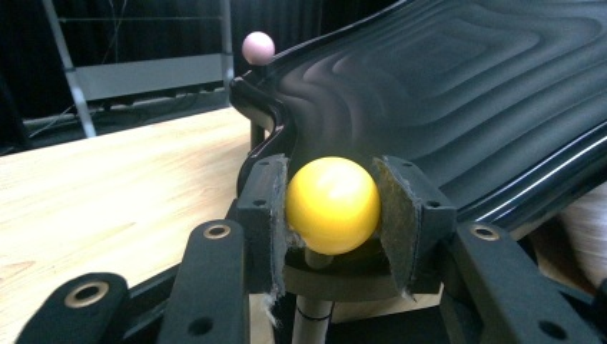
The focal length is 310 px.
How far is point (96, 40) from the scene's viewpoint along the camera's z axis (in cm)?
153.2

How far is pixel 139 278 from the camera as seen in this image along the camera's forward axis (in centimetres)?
22.5

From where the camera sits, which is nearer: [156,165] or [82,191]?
[82,191]

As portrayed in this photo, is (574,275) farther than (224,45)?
No

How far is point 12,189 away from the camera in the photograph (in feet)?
0.977

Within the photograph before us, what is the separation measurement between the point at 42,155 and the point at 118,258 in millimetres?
211

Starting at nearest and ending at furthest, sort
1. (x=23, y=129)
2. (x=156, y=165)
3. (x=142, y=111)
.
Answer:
(x=156, y=165)
(x=23, y=129)
(x=142, y=111)

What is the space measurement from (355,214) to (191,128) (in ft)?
1.308

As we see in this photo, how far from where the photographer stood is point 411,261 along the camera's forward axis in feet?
0.238

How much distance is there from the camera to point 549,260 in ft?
0.867

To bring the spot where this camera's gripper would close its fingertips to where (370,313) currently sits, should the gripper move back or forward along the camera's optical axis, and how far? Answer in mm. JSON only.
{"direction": "forward", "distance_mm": 94}

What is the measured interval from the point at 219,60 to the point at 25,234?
1.688 meters

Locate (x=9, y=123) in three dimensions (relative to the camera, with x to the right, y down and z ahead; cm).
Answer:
(-119.6, -19.7, 125.5)

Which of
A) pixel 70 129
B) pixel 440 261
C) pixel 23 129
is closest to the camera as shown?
pixel 440 261

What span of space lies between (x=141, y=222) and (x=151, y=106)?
1.976m

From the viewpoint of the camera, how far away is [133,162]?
0.354 metres

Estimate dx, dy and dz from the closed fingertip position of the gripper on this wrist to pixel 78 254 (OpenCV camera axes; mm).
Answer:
(-185, 56, 126)

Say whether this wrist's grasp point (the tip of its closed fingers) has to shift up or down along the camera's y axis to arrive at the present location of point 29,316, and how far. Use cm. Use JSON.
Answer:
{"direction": "down", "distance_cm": 8.4}

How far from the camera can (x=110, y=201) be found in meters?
0.294

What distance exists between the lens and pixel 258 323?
0.658 ft

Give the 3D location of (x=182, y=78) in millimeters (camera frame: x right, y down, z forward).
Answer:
(-663, -516, 1694)

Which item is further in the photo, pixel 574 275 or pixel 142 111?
pixel 142 111

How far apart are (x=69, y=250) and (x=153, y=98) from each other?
2063mm

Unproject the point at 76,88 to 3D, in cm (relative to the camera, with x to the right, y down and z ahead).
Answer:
(-99.0, -36.7, 134.2)

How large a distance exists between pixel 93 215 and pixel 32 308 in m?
0.092

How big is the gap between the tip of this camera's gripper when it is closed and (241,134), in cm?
34.2

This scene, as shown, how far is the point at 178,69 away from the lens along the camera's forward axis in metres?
1.655
